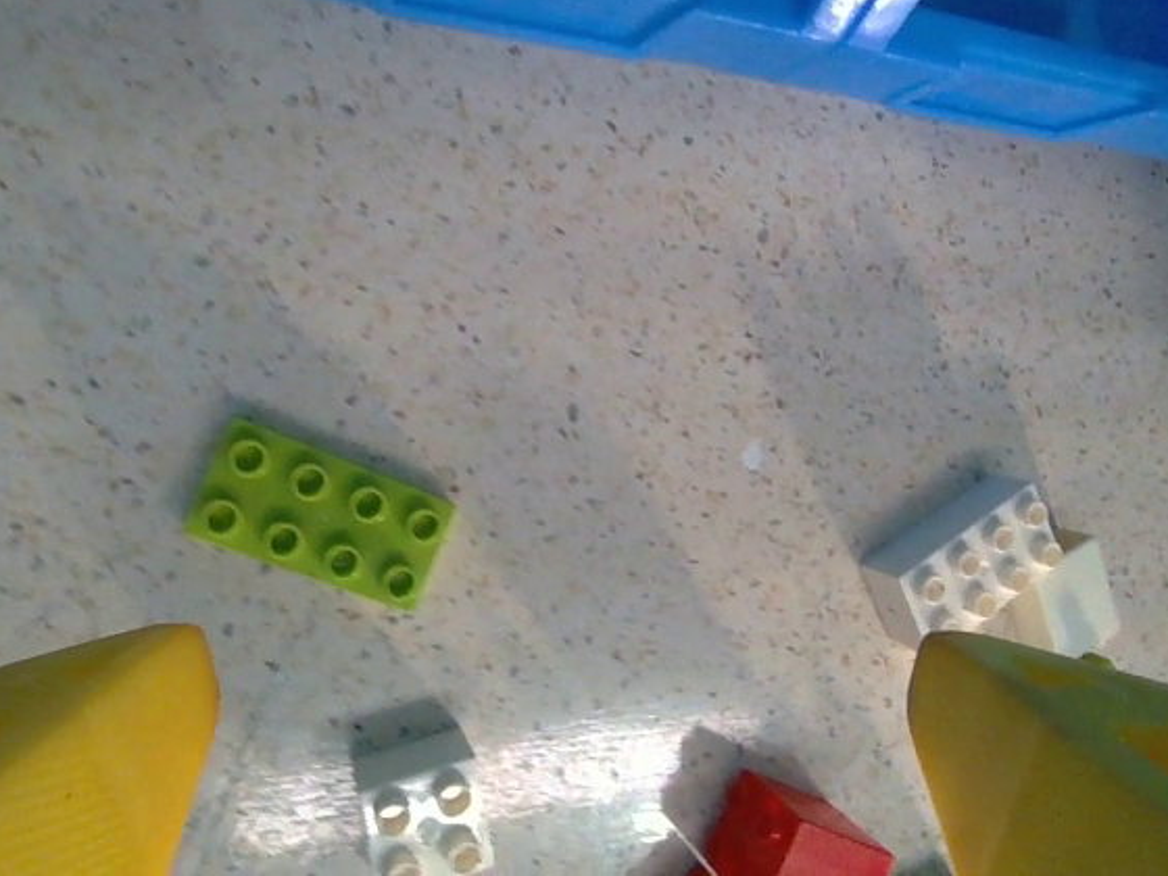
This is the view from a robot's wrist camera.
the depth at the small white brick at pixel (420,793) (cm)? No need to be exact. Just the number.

21

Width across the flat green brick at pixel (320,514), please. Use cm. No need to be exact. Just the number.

3

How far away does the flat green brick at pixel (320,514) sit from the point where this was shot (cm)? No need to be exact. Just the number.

21

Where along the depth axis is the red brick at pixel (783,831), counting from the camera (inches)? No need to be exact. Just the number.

9

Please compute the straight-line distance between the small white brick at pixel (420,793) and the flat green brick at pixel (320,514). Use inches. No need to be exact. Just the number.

3

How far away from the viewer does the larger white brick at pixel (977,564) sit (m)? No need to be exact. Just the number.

0.26

